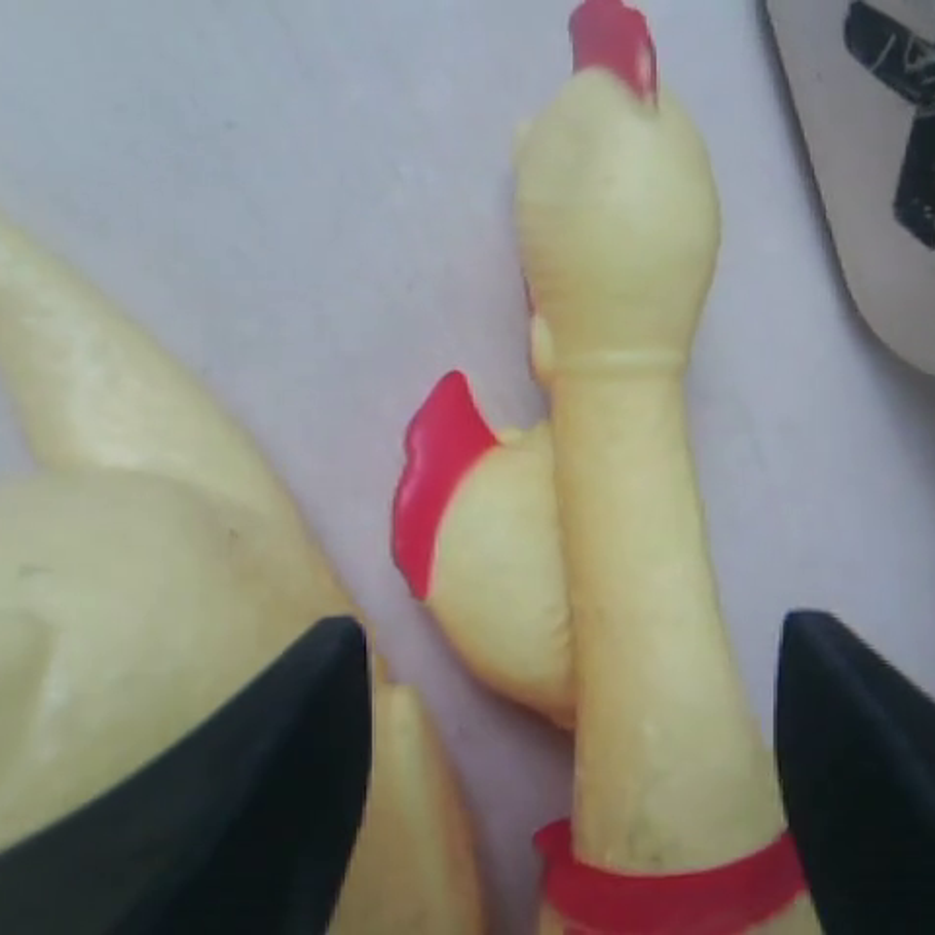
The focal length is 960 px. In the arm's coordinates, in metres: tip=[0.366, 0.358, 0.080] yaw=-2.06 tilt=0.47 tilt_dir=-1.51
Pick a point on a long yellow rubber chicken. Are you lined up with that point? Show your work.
Long yellow rubber chicken: pixel (550, 540)
Going straight down, the gripper lands at: (420, 550)
Gap right in the picture ≈ 0.023 m
Gap up in the picture ≈ 0.002 m
Picture right, in the arm's axes = (cos(yaw), sin(yaw)) = (cos(-2.06), sin(-2.06)) = (-0.470, -0.883)
Picture up, in the arm's axes = (-sin(yaw), cos(yaw)) = (0.883, -0.470)
Move = gap right × picture right + gap up × picture up = 0.023 × (-0.470, -0.883) + 0.002 × (0.883, -0.470) = (-0.009, -0.021) m
New position = tip + move = (0.366, 0.358) + (-0.009, -0.021) = (0.357, 0.337) m
Distance to move = √((-0.009)² + (-0.021)²) = 0.023 m
Lined up (within 0.02 m)? 0.023 ≥ 0.02, so no
